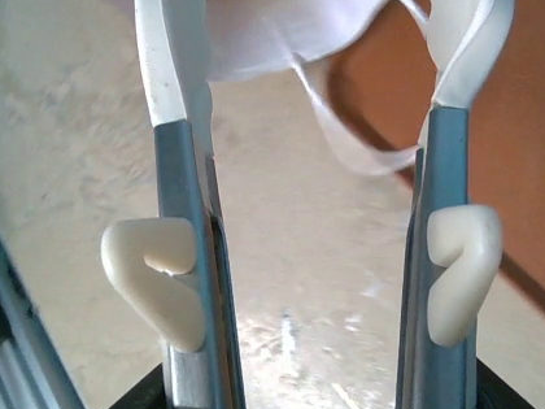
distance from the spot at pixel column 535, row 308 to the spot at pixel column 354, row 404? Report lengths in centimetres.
approx. 10.8 cm

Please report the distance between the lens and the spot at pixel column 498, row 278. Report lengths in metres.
approx. 0.251 m

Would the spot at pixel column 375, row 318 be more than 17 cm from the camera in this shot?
yes

